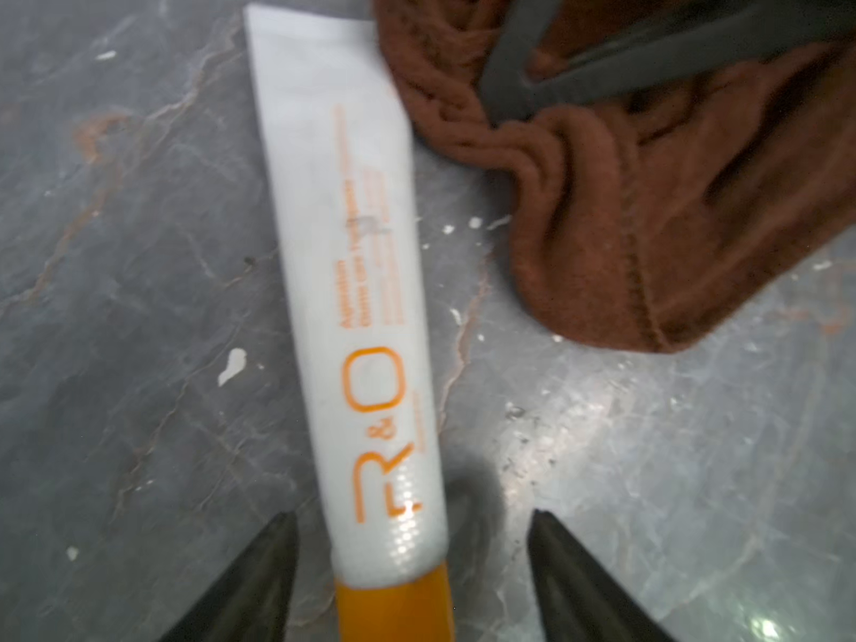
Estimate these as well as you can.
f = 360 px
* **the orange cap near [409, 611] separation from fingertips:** 0.7 inches.
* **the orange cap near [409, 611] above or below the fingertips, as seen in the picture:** Below.
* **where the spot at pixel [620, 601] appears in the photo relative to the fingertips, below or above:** Below.
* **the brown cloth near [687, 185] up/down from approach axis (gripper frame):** Up: 2.9 inches.
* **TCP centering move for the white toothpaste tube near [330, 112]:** Left: 0.9 inches, then up: 3.6 inches.
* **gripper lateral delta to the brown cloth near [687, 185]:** Right: 3.4 inches.
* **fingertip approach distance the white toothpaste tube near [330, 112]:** 2.2 inches.
